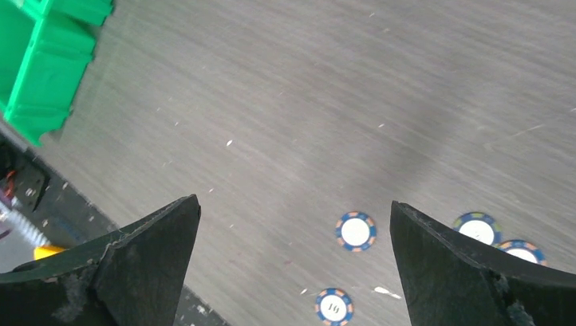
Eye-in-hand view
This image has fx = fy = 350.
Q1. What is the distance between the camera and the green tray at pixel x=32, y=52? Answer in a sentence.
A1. The z-distance from the camera to the green tray at pixel x=32, y=52 is 0.421m.

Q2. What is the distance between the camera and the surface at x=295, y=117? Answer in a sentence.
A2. The z-distance from the camera to the surface at x=295, y=117 is 0.371m.

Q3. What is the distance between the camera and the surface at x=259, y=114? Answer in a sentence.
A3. The z-distance from the camera to the surface at x=259, y=114 is 0.388m.

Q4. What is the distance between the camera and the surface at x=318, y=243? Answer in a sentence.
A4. The z-distance from the camera to the surface at x=318, y=243 is 0.365m.

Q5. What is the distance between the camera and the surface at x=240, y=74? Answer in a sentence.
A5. The z-distance from the camera to the surface at x=240, y=74 is 0.396m.

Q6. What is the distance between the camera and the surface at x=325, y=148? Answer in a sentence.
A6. The z-distance from the camera to the surface at x=325, y=148 is 0.359m.

